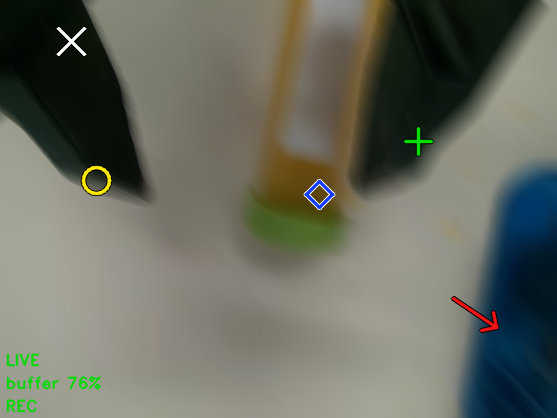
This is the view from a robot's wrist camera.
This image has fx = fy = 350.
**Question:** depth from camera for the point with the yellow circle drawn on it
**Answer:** 0.079 metres

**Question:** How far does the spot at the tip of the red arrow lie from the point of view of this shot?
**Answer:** 0.146 metres

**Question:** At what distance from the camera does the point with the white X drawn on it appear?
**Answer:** 0.067 metres

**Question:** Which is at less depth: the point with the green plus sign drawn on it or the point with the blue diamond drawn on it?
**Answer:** The point with the green plus sign drawn on it

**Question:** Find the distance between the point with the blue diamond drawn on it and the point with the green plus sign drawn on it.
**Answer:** 0.058 metres

